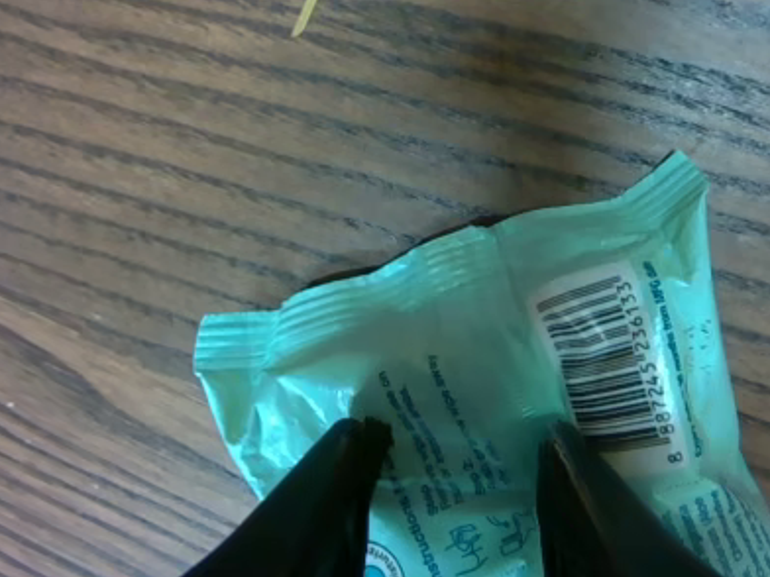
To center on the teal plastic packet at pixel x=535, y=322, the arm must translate right.
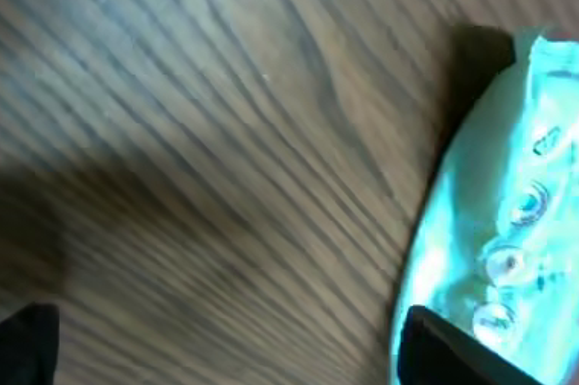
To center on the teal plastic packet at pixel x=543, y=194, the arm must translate right.
